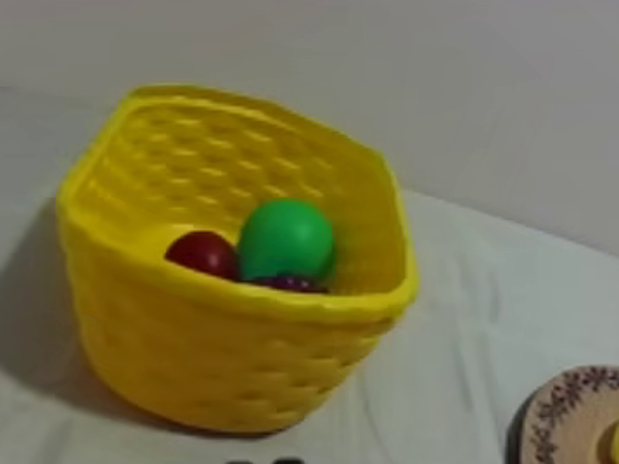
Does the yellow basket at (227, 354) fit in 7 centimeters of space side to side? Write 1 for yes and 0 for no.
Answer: 0
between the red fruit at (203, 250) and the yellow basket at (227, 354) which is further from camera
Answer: the red fruit
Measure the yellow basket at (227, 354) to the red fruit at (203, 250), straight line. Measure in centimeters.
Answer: approximately 12.4 centimeters
